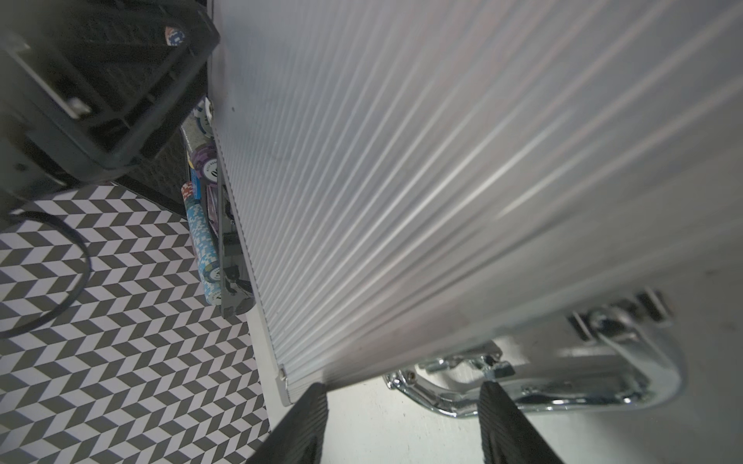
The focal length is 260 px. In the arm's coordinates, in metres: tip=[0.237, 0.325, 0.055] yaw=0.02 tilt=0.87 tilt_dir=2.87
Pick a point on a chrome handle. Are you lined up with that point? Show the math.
Chrome handle: pixel (569, 392)
Where the gripper would land if lowered straight down: (381, 387)
Gap right in the image ≈ 0.046 m
Gap up in the image ≈ 0.002 m
Image right, in the arm's axes = (cos(yaw), sin(yaw)) = (cos(0.02), sin(0.02)) = (1.000, 0.020)
Image up, in the arm's axes = (-sin(yaw), cos(yaw)) = (-0.020, 1.000)
Move = gap right × image right + gap up × image up = 0.046 × (1.000, 0.020) + 0.002 × (-0.020, 1.000) = (0.046, 0.003) m
Goal = tip + move = (0.237, 0.325) + (0.046, 0.003) = (0.283, 0.328) m
Distance to move = √(0.046² + 0.003²) = 0.046 m
Lined up (within 0.02 m)? 0.046 ≥ 0.02, so no
